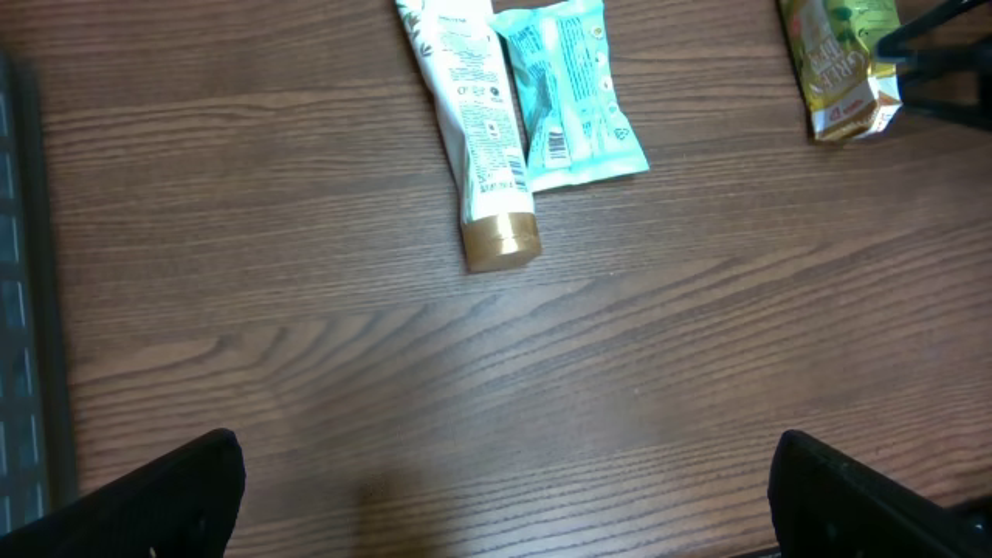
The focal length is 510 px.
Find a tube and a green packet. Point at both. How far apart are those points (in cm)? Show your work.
Tube: at (453, 37), depth ≈ 33.0 cm
Green packet: at (586, 149), depth ≈ 34.1 cm
Difference across the image ≈ 11.4 cm
Depth difference = 34.1 - 33.0 = 1.1 cm
Total distance = sqrt(difference across the image^2 + depth difference^2) = sqrt(11.4^2 + 1.1^2) = 11.5 cm
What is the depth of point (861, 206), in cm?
38.5
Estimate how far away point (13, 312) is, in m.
0.274
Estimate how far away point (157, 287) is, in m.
0.325
